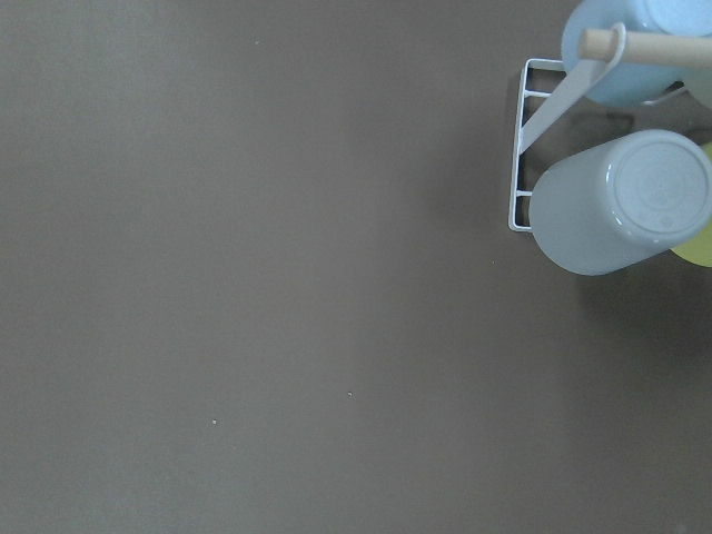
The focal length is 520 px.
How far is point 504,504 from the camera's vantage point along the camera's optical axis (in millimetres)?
390

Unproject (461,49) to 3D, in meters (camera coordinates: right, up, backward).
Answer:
(0.083, 0.176, -0.412)

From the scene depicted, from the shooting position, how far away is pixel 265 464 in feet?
1.314

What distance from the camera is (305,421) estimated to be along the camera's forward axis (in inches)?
15.78

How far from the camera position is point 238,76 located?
16.53 inches

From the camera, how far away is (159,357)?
409 millimetres

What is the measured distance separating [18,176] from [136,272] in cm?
12.9

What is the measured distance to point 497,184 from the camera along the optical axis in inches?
15.93

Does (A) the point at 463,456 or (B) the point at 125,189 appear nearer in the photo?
(A) the point at 463,456

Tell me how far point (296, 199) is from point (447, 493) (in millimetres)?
255

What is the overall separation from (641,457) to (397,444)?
0.599ft

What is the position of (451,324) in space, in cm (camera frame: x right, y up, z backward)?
(7.3, -4.2, -40.0)

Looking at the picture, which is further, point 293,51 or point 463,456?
point 293,51

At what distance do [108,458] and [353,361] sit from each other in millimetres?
208

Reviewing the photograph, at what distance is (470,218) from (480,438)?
169 mm

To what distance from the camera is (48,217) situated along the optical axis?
0.420m

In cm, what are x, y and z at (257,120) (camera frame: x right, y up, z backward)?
(-8.0, 12.0, -41.7)

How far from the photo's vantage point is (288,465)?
1.311 feet

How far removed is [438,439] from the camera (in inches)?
15.56

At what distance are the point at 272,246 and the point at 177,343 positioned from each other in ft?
0.351
